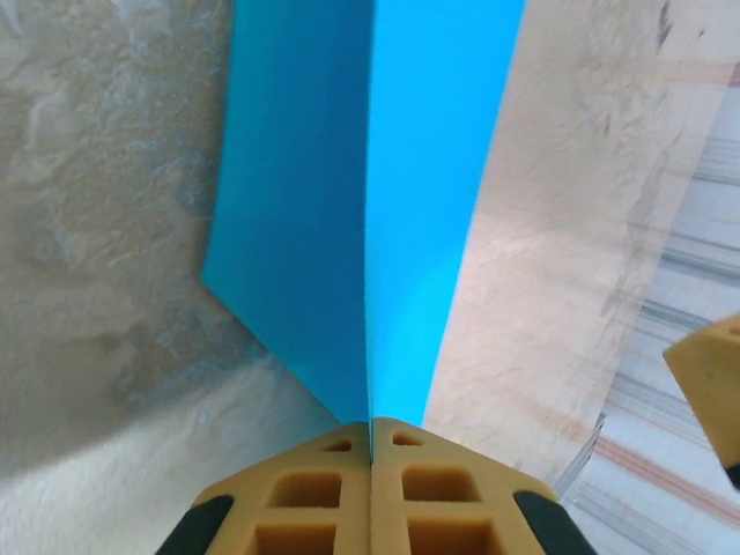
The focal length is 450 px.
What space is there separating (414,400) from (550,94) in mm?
129

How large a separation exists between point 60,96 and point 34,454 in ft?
0.193

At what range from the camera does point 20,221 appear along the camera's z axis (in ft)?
0.208

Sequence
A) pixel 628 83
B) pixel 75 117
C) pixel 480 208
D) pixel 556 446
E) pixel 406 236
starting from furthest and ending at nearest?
pixel 556 446 → pixel 628 83 → pixel 480 208 → pixel 406 236 → pixel 75 117

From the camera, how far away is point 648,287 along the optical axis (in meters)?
0.547

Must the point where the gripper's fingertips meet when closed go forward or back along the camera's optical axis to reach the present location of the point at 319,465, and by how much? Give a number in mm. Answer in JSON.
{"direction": "back", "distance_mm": 22}

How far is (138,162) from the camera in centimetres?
7.2

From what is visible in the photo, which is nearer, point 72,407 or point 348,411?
point 72,407

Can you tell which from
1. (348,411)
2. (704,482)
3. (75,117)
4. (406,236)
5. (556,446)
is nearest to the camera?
(75,117)

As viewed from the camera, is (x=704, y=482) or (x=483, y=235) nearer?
(x=483, y=235)

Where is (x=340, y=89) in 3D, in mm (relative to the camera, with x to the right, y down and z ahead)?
(-4, -32, 78)

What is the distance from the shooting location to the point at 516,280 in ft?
0.699

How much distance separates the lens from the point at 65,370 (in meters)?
0.075

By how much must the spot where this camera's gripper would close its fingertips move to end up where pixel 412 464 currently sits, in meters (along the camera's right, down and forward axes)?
(0.007, -0.004, -0.022)

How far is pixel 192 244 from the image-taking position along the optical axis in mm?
84

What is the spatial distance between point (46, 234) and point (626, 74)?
10.42 inches

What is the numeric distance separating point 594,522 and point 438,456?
2.639ft

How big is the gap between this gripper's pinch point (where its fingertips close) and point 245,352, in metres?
0.034

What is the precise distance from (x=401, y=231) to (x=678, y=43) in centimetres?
27.6

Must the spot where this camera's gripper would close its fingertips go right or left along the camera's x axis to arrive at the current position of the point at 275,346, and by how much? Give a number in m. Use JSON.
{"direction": "left", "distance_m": 0.020}

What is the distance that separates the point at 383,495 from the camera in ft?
0.206

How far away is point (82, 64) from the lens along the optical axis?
0.206 feet

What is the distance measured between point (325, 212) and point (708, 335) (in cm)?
13.1

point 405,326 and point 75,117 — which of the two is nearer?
point 75,117

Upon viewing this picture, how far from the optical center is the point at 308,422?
0.130 metres

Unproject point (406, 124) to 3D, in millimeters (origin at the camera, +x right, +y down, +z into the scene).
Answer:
(11, -39, 117)

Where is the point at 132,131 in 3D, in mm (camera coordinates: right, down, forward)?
(-37, -23, 70)
